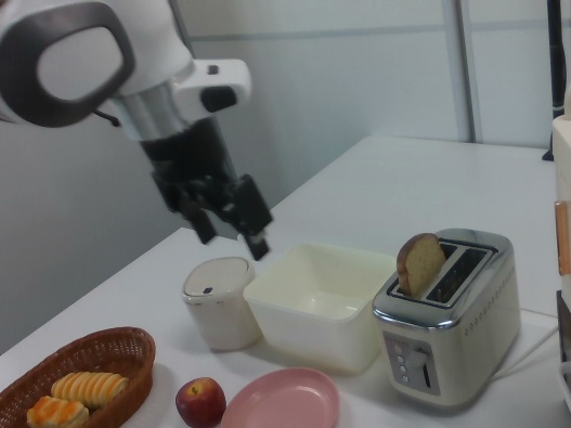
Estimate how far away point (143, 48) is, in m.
0.57
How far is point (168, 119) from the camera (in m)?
0.61
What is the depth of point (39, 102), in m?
0.51
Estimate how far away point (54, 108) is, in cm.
51.9
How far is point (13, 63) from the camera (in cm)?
49.4
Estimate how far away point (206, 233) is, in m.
0.77
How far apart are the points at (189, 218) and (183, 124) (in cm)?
16.0
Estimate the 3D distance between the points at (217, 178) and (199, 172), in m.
0.02
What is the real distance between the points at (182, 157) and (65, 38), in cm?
16.3
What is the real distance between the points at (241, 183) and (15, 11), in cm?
24.0
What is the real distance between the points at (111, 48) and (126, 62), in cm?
1.8
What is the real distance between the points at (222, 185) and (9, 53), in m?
0.23
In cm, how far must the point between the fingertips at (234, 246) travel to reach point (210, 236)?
4.3
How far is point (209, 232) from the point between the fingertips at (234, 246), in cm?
4.4
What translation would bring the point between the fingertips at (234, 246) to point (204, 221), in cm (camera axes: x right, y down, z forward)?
-3.8, -2.9, 1.3
